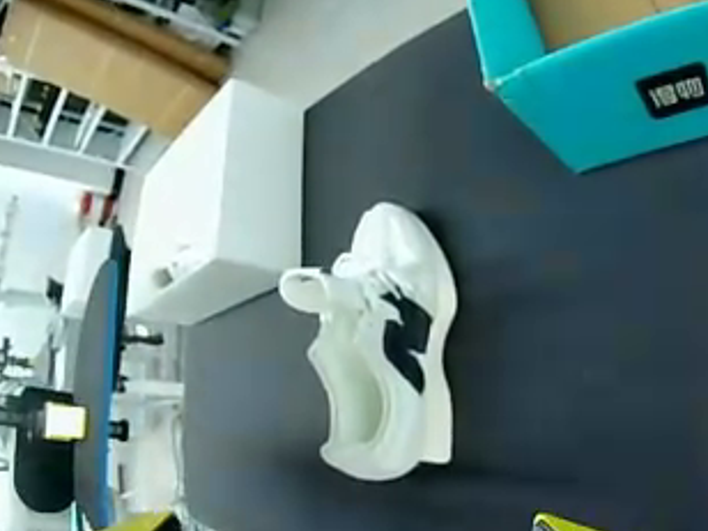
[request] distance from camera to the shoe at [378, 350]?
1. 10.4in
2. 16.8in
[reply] 2. 16.8in
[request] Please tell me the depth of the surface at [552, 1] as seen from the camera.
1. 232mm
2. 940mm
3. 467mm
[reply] 3. 467mm
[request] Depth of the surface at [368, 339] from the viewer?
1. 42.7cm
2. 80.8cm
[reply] 1. 42.7cm
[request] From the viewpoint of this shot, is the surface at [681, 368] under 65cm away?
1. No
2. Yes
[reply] 2. Yes
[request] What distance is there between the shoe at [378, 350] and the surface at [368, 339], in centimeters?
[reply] 1.3cm
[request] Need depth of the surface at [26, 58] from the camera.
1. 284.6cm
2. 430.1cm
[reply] 1. 284.6cm
